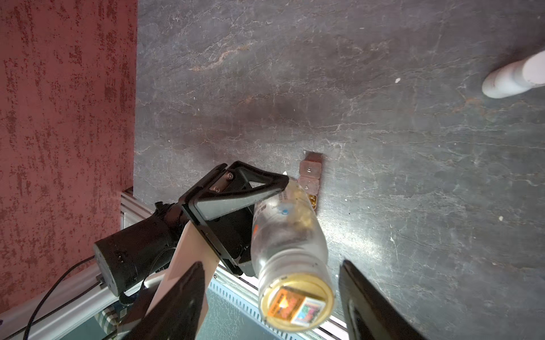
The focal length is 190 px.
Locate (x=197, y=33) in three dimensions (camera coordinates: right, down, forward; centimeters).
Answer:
(-16.9, -29.1, 45.0)

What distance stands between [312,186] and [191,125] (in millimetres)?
340

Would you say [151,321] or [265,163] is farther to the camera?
[265,163]

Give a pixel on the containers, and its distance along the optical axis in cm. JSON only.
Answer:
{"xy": [309, 176], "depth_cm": 35.6}

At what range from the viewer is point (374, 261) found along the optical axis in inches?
13.74

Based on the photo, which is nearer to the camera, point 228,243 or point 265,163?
point 228,243

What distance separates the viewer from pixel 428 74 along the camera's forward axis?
28.3 centimetres

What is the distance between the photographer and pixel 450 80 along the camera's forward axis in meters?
0.27

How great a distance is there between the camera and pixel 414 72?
0.951 feet

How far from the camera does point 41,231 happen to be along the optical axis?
517 millimetres

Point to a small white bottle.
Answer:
[513,79]

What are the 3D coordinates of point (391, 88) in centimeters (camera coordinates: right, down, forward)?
(19.4, -11.5, 30.5)

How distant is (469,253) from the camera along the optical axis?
28.9 centimetres

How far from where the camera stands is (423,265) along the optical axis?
317 mm

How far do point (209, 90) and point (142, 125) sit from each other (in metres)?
0.28

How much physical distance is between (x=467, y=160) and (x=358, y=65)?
20.8 centimetres

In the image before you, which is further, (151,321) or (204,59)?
(204,59)

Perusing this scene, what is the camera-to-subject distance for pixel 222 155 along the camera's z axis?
0.47 meters

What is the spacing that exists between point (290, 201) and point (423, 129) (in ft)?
0.92
